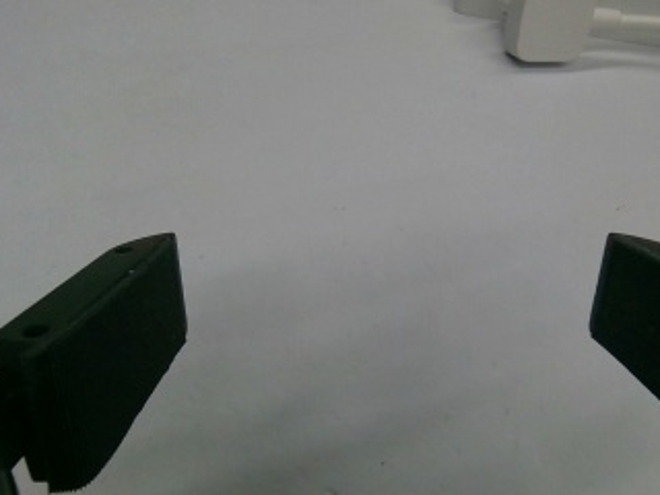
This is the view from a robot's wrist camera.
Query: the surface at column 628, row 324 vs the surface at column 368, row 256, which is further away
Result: The surface at column 368, row 256
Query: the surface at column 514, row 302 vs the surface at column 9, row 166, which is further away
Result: The surface at column 9, row 166
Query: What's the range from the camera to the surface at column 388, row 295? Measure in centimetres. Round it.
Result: ~14 cm
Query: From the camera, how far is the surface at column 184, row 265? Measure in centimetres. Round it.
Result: ~15 cm
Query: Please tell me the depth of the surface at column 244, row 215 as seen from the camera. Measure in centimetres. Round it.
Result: ~16 cm
